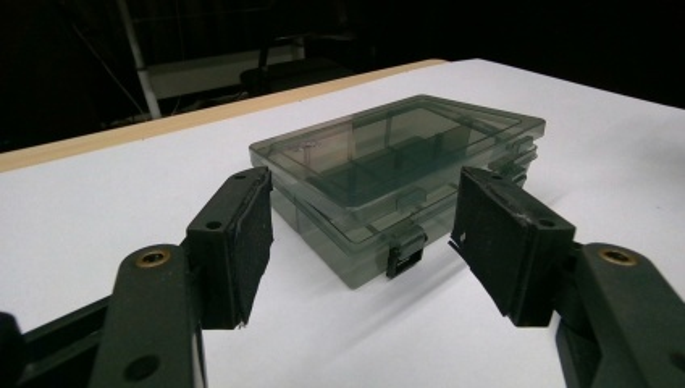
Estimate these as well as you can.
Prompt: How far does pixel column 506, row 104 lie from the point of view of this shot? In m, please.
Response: About 0.478m

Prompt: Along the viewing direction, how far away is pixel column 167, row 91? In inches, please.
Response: About 60.3in

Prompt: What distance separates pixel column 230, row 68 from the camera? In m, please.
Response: About 1.636m

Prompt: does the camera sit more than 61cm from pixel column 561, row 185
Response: No

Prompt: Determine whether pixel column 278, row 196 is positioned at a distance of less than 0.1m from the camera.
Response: No

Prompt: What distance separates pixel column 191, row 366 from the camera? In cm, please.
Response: About 4.9cm

